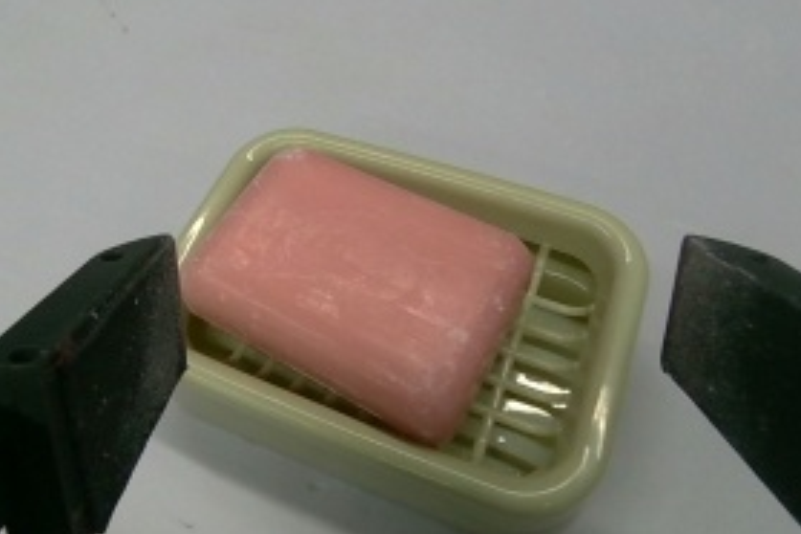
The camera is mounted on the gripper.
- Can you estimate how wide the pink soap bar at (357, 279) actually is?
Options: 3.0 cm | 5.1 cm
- 5.1 cm
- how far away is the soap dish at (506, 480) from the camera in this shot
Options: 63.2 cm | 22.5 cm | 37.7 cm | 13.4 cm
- 13.4 cm
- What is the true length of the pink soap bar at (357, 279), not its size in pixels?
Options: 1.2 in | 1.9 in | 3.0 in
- 3.0 in
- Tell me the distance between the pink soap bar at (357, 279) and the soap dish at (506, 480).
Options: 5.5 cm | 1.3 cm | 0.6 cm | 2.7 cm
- 5.5 cm
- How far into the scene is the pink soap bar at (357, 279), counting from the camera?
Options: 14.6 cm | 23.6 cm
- 14.6 cm
